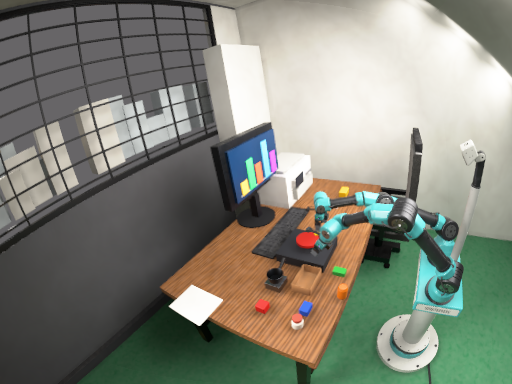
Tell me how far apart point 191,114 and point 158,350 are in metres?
2.631

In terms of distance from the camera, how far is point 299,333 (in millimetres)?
1060

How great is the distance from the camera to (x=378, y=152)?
8.488ft

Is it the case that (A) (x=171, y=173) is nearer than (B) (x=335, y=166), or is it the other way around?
(A) (x=171, y=173)

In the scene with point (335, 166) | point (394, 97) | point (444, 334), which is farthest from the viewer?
point (335, 166)

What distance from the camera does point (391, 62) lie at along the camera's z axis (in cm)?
204.4

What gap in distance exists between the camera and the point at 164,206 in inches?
88.87

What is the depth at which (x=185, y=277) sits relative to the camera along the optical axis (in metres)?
1.552

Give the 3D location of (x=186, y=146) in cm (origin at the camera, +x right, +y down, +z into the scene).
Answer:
(-71.1, -46.5, 240.6)

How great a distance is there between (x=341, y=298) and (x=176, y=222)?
70.39 inches

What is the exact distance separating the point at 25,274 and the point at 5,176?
72.7 centimetres

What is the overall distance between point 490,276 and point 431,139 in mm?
1663

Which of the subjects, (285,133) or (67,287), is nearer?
(67,287)

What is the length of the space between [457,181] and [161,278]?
3.444 m

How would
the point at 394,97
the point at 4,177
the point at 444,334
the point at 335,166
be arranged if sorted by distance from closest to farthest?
the point at 4,177 < the point at 444,334 < the point at 394,97 < the point at 335,166

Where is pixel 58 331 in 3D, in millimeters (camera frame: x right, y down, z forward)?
(-1636, 1156, 1321)

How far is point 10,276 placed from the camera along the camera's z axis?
1032 millimetres

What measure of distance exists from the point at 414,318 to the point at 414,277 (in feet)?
3.070

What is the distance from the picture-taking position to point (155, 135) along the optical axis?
7.779 ft

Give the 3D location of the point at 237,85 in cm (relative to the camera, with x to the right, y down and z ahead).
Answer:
(-20.4, -117.6, 252.4)

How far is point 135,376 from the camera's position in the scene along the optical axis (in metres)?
1.490

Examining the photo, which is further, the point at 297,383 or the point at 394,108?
the point at 394,108

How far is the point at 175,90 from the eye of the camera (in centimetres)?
247.8
